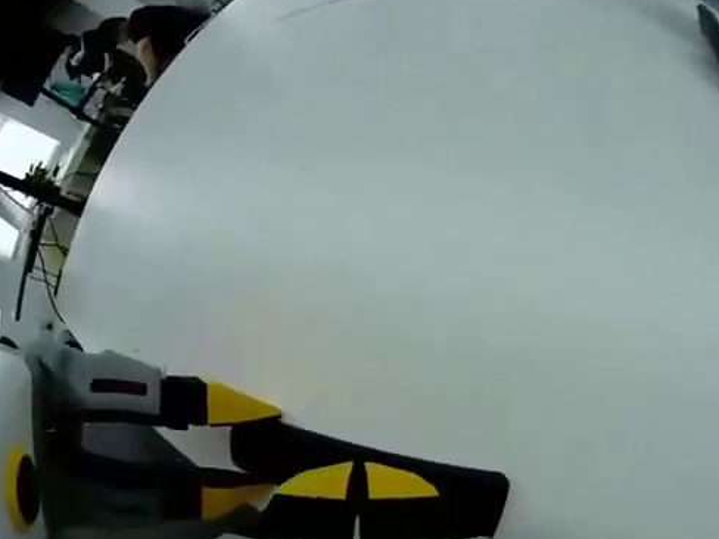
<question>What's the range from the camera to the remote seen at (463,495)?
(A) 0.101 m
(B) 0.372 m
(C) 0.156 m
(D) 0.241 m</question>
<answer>A</answer>
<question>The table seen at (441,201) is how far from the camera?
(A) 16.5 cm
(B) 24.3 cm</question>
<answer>A</answer>
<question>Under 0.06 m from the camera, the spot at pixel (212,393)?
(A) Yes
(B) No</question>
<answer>B</answer>
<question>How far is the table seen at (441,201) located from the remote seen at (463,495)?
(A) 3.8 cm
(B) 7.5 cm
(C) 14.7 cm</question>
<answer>C</answer>
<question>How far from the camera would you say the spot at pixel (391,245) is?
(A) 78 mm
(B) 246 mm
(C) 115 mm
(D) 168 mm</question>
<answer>D</answer>
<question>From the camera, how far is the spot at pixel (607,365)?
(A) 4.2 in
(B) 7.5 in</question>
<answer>A</answer>
